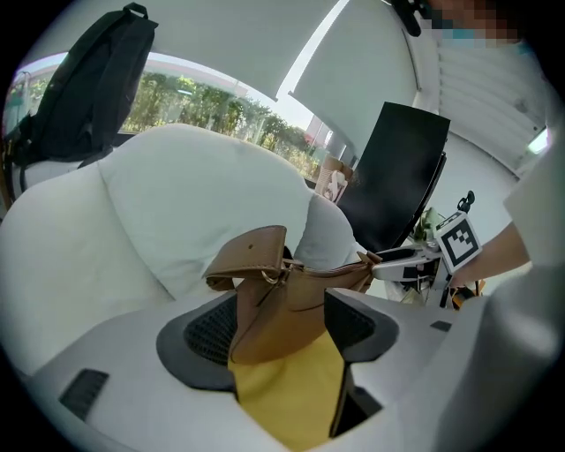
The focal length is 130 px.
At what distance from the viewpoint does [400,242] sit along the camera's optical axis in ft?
1.581

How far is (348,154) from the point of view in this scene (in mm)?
952

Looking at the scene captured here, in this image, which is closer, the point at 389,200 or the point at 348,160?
the point at 389,200

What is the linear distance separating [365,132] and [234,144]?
112.3 centimetres

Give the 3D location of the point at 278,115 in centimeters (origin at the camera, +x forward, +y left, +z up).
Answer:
(62.6, 2.1, 62.0)

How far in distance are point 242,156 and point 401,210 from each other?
24.99 inches

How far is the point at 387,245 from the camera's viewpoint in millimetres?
504

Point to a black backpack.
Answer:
(89, 89)

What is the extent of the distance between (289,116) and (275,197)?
2.157 ft

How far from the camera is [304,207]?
14.99 inches

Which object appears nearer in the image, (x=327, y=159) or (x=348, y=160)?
(x=327, y=159)

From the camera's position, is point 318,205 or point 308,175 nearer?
point 318,205

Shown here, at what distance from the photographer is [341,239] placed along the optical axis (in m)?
0.414

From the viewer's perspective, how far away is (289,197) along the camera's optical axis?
0.332 m

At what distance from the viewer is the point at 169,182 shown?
151mm

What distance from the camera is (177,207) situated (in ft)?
0.526

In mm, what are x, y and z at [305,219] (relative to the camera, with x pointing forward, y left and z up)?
(387, -67, 15)

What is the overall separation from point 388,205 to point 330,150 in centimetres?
67.3
